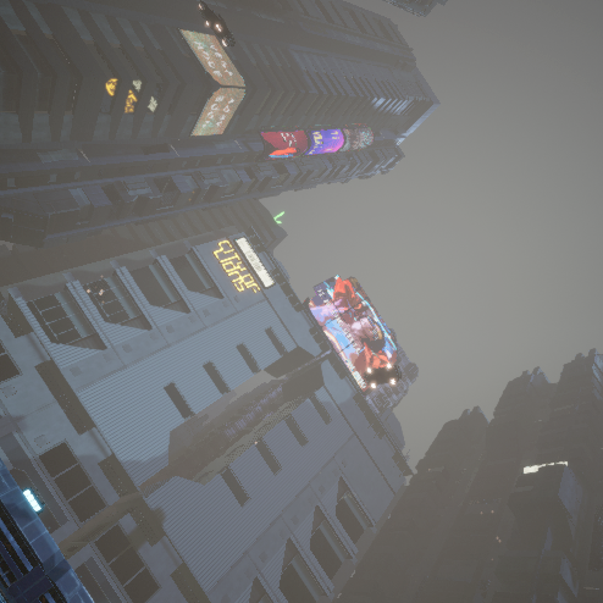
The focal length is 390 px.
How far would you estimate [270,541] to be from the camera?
4565 centimetres

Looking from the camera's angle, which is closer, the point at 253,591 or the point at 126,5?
the point at 253,591

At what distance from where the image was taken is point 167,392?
47.5 meters

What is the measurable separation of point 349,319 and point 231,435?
33983 millimetres

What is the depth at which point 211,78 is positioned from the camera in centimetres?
5162

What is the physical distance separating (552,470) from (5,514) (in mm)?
54684

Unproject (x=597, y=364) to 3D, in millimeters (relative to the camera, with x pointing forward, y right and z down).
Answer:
(69284, 54273, 11716)

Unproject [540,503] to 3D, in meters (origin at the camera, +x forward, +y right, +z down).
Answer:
(43.62, 28.27, 24.00)

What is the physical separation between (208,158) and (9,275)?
32650mm

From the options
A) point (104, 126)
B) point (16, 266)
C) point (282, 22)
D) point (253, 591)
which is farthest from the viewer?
point (282, 22)

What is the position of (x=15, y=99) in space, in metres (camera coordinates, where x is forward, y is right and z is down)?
(38.52, -26.38, -18.42)

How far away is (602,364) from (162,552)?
79043mm

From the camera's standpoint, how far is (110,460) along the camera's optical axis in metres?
42.3

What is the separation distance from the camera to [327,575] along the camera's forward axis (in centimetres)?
4829

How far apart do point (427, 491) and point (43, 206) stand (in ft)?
224

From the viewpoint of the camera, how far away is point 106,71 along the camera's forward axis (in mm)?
42785

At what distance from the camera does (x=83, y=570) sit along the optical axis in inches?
1380

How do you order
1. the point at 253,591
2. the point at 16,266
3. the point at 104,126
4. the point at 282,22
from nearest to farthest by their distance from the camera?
the point at 253,591 < the point at 104,126 < the point at 16,266 < the point at 282,22

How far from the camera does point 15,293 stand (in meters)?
45.7

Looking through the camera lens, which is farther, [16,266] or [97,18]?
[16,266]

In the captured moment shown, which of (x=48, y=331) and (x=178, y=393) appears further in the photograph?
(x=178, y=393)

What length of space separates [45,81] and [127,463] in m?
38.1

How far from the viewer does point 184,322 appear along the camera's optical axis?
5290cm
